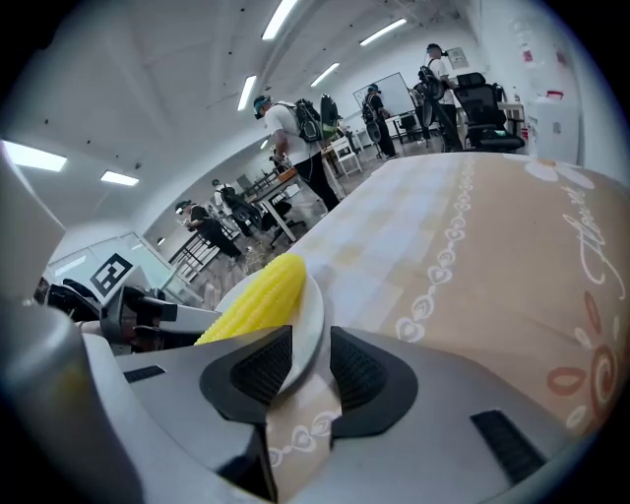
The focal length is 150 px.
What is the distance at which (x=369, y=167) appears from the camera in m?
2.812

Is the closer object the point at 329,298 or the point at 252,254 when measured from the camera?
the point at 329,298

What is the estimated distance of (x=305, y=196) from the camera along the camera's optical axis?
3653mm

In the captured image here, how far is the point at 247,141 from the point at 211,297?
4.278 metres

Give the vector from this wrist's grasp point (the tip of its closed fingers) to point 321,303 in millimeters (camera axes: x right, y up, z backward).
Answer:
(15, 9, -17)

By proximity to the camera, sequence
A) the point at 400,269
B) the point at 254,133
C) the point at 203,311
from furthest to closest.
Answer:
the point at 254,133, the point at 203,311, the point at 400,269

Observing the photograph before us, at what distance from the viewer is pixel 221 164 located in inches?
138.75

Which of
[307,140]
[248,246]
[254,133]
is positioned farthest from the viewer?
[254,133]

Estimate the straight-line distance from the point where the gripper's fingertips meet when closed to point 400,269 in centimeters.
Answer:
8.9

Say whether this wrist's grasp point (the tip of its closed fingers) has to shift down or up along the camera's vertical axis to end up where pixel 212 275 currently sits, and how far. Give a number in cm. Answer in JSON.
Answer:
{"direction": "down", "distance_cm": 46.5}

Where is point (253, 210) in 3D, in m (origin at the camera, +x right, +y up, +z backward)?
(-0.829, 0.598, -1.967)

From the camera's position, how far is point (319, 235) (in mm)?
227

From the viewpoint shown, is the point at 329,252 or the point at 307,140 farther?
the point at 307,140

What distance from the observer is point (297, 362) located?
0.306ft

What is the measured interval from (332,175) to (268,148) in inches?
124.69

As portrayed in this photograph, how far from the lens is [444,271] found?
0.288 ft

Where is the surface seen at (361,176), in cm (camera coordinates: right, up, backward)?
(97.1, 149.6, -265.7)

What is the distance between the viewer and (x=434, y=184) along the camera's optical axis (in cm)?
16.3

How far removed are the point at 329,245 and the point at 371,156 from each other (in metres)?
4.572

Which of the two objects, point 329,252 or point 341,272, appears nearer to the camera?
point 341,272

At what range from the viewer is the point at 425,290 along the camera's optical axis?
0.087 m

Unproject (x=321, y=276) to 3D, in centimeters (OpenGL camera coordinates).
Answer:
(1.0, -2.5, -15.8)

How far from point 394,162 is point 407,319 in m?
0.367

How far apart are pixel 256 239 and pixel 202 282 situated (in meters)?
1.745

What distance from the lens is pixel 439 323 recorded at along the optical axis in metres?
0.068

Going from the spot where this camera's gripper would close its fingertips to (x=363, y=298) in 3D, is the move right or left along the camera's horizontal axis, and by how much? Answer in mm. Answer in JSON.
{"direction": "right", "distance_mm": 48}

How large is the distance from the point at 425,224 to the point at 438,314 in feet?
0.308
